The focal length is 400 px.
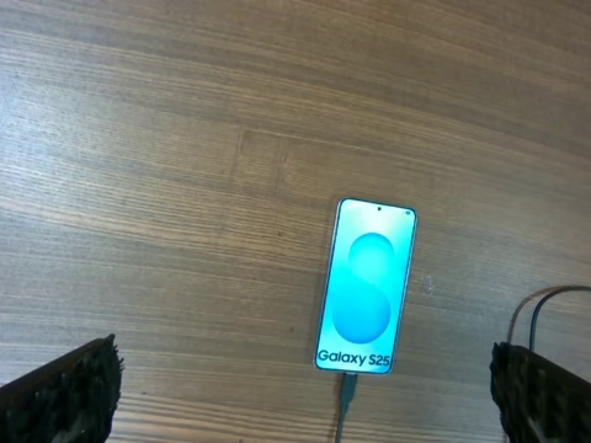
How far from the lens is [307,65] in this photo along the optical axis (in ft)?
1.09

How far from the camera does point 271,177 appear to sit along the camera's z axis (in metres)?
0.33

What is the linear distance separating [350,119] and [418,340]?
0.672 ft

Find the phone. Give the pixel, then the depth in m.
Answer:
[368, 286], 0.337 m

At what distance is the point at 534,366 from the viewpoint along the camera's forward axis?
8.1cm

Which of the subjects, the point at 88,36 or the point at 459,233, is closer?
the point at 88,36

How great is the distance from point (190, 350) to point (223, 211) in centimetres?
11.5

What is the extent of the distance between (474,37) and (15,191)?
1.314ft

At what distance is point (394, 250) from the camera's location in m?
0.34

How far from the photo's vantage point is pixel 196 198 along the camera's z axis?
1.053 ft

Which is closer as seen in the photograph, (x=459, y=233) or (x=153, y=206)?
(x=153, y=206)

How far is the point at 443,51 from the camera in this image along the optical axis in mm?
350

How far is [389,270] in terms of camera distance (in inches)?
13.35

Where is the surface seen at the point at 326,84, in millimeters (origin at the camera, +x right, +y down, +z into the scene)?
(27, -115, 335)

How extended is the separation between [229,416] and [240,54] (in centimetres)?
29.6

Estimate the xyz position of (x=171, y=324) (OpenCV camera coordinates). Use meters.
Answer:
(-0.098, 0.082, 0.321)

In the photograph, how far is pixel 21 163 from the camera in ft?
0.99

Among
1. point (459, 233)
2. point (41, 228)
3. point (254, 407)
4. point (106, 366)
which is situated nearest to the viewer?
point (106, 366)
